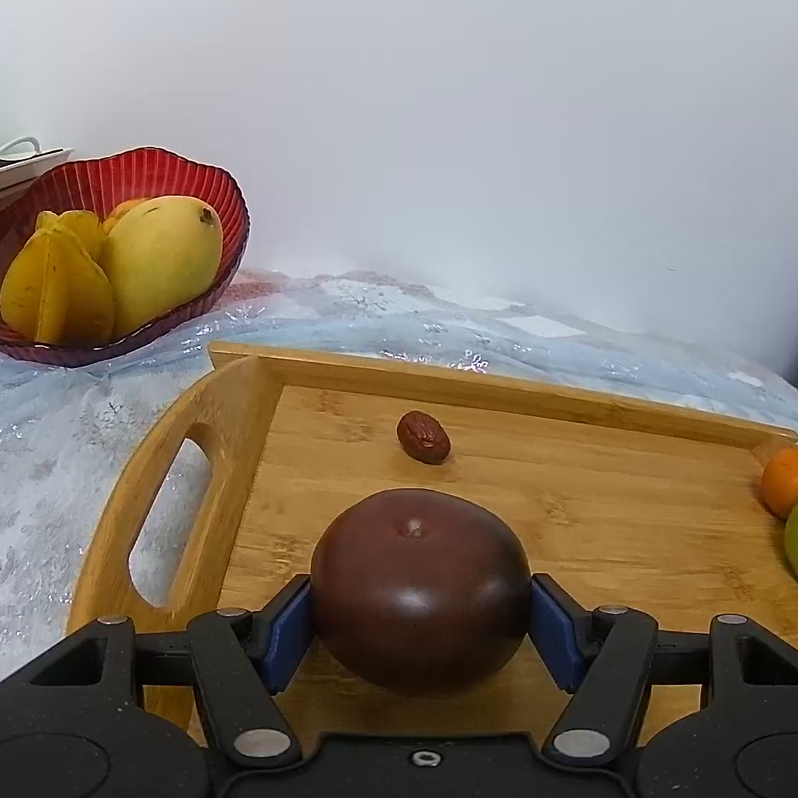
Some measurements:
Not the length, the width: how wide is the dark brown round fruit near (417,585)?
(a) 118 mm (b) 57 mm (c) 82 mm (d) 39 mm
-> (b) 57 mm
Need depth of the wooden tray near (609,432) from the camera.
(a) 162 mm (b) 87 mm (c) 302 mm
-> (c) 302 mm
